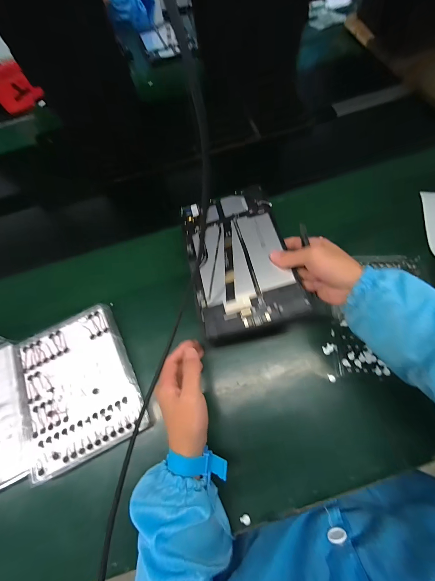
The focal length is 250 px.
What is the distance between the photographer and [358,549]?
237 millimetres

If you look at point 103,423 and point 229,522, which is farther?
point 103,423

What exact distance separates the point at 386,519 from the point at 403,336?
206 mm

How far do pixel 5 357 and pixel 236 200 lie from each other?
1.553 ft

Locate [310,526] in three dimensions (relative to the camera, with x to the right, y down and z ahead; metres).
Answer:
(0.112, 0.283, 0.299)

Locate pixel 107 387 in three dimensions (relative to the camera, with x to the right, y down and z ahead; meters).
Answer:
(-0.172, 0.152, 0.391)

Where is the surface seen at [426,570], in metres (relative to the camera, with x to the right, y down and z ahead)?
(0.159, 0.213, 0.189)

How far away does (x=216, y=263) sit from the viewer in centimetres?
39.1

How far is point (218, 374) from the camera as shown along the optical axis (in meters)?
0.400

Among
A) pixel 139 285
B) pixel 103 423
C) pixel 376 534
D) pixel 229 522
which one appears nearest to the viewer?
pixel 376 534

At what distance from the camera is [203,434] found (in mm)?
295

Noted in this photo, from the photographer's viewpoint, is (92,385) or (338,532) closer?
(338,532)

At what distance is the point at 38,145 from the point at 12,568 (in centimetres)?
87.9

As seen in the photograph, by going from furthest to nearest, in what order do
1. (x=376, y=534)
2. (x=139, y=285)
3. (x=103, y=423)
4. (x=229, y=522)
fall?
(x=139, y=285), (x=103, y=423), (x=229, y=522), (x=376, y=534)

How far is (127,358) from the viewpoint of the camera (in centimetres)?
41.4

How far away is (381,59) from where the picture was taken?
722 millimetres

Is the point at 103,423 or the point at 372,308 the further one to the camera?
the point at 103,423

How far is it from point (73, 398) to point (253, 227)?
0.389 m

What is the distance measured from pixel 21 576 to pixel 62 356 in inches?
10.79

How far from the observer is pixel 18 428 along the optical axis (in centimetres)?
37.9

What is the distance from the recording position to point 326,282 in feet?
1.065

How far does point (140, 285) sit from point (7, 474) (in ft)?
1.098

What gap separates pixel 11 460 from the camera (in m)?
0.363
